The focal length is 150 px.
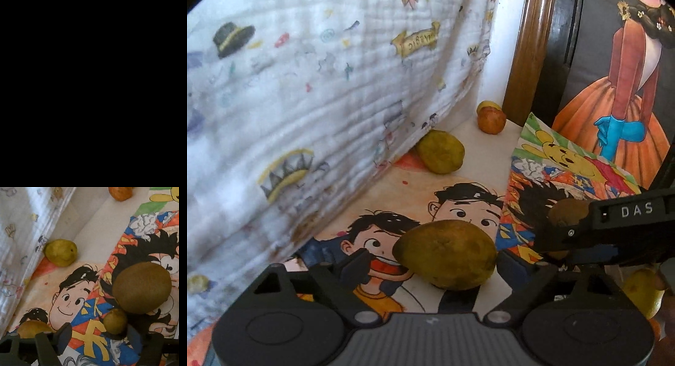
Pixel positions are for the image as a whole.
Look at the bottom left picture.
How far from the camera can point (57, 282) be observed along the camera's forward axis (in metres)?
0.290

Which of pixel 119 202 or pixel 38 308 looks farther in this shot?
pixel 119 202

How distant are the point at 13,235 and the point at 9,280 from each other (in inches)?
3.12

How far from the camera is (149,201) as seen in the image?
30.2cm

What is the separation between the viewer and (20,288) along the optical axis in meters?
0.269

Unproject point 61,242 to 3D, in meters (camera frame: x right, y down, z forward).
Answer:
(-0.053, -0.064, 0.279)

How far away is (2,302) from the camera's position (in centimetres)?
23.8

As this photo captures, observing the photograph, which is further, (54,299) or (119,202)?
(119,202)

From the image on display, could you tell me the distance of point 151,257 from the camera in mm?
205

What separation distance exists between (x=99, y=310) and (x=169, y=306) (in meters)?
0.091

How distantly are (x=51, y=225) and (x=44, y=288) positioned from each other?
12.6cm

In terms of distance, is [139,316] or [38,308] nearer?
[139,316]

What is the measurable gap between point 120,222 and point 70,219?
0.120 m

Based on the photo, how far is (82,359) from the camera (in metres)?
0.162

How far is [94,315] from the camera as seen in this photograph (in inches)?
7.74

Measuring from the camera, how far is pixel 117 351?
0.494ft

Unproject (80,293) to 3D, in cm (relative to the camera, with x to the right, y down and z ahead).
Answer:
(-1.5, 2.7, 23.9)
